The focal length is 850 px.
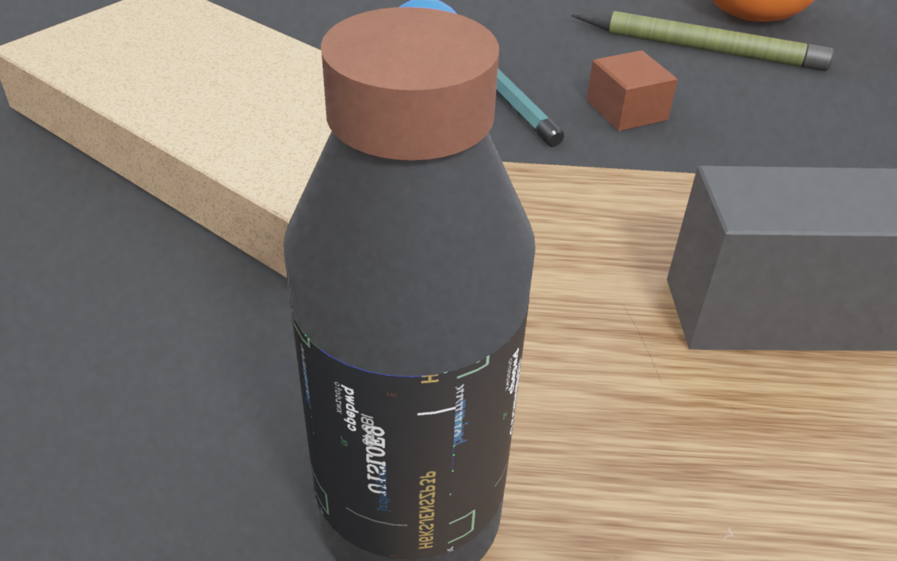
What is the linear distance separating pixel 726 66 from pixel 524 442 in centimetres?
26.9

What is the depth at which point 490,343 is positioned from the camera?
164 millimetres

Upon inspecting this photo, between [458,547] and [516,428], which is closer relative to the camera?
[458,547]

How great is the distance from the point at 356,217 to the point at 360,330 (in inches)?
0.84

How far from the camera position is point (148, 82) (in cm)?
34.4

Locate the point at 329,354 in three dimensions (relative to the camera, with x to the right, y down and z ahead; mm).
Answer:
(-23, 14, 165)

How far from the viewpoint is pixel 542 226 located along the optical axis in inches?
12.94

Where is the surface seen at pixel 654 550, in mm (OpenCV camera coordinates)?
(55, 72, 226)

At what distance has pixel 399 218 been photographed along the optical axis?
14.7 centimetres

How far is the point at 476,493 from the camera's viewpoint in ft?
0.648

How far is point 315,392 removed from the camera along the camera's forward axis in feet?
0.585

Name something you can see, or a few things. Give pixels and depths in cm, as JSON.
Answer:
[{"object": "bottle", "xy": [409, 291], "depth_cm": 15.1}, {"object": "block", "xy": [631, 90], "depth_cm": 37.1}]

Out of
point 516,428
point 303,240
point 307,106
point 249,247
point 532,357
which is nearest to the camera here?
point 303,240

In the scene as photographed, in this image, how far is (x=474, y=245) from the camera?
152 mm

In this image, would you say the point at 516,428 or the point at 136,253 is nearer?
the point at 516,428

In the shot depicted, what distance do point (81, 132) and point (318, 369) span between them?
22.8 centimetres

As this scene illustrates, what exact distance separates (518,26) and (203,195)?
0.740 ft

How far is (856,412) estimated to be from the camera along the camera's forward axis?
0.866 feet
